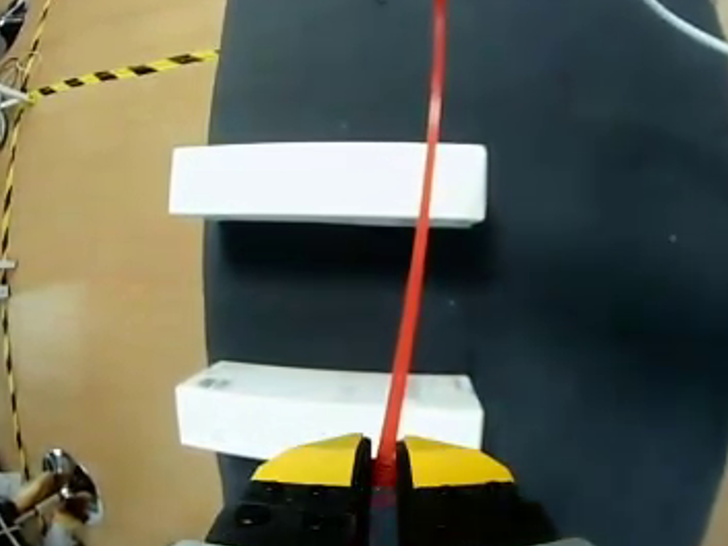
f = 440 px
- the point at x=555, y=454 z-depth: 442 mm
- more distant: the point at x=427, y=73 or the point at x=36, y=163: the point at x=36, y=163
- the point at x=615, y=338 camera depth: 431 mm
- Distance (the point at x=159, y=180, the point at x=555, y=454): 1346 mm
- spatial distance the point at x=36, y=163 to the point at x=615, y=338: 1979 mm
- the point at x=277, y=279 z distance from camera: 474 mm
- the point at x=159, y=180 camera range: 1308 mm
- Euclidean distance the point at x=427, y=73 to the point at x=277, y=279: 283 mm
